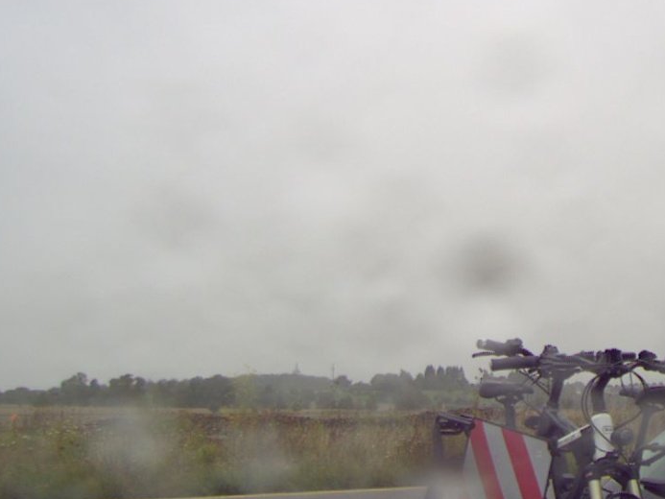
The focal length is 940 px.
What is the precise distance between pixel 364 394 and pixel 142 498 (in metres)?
8.93

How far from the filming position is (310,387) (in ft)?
7.86

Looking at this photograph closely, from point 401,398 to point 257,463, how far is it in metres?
0.46

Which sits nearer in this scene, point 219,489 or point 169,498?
point 169,498

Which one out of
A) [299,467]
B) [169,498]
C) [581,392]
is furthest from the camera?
[169,498]

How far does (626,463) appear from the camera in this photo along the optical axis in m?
2.58

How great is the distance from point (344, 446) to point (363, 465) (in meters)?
0.09

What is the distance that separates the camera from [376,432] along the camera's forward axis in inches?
92.1

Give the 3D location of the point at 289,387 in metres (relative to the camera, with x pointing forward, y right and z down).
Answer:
(2.41, -0.10, 0.33)

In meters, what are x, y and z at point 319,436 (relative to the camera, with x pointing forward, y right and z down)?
(2.51, -0.03, 0.47)

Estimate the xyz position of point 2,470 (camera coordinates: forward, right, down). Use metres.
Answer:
(12.24, -3.90, 2.61)

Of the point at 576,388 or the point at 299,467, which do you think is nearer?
the point at 299,467

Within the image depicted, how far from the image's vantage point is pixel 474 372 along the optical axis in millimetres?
20896

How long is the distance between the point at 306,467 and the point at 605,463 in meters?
0.89

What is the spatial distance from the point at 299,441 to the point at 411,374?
0.40 meters

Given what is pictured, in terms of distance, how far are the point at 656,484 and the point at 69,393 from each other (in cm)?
3147

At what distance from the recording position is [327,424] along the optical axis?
2.55m

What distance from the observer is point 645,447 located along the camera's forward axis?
8.06 ft

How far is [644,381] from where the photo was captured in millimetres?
3484

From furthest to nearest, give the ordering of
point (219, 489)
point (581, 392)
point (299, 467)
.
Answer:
point (219, 489)
point (581, 392)
point (299, 467)

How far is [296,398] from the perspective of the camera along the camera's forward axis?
264 centimetres

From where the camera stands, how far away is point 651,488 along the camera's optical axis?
2.46 meters
